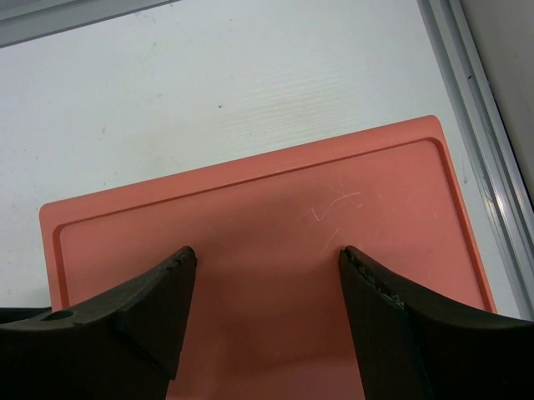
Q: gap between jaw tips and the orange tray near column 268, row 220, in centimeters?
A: About 1.5 centimeters.
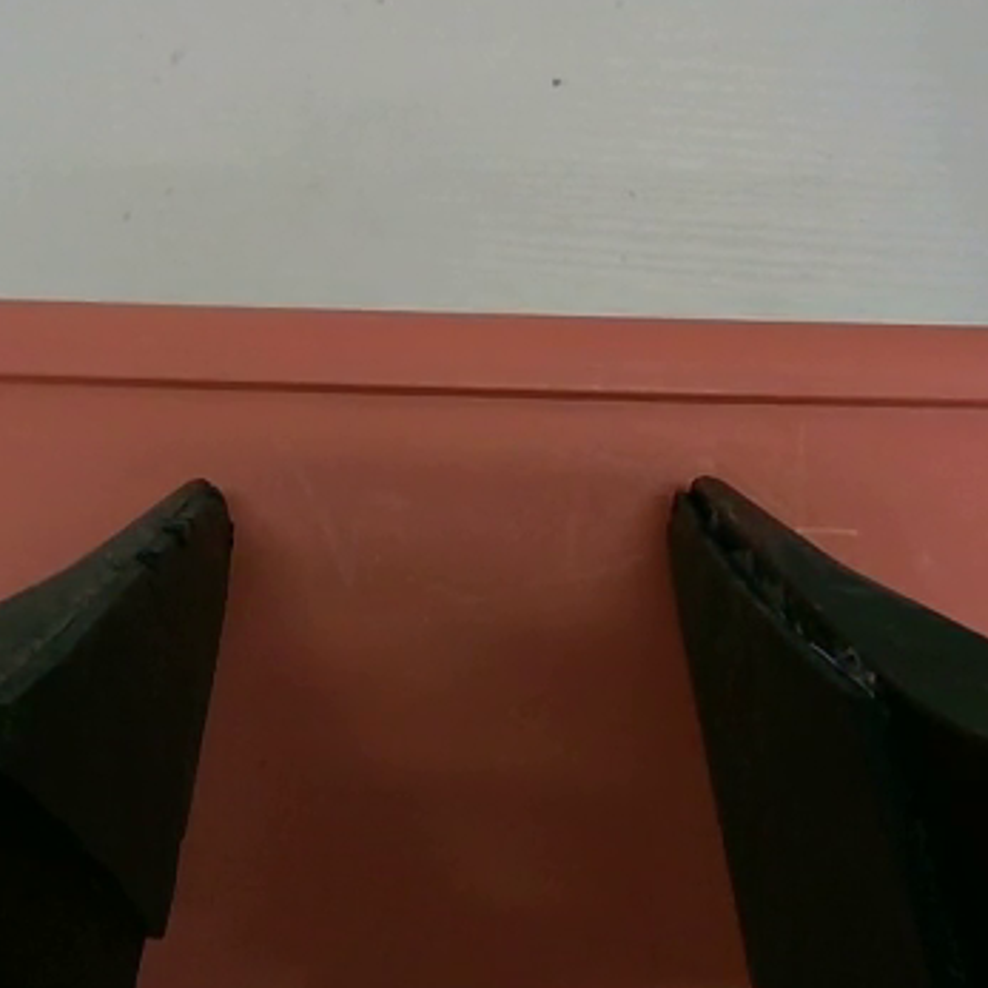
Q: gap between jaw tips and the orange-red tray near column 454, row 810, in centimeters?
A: About 3.9 centimeters.
